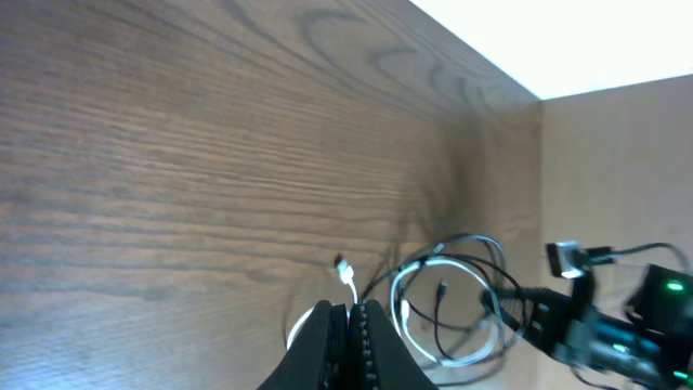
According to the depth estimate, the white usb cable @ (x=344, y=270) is 39 cm from the camera.
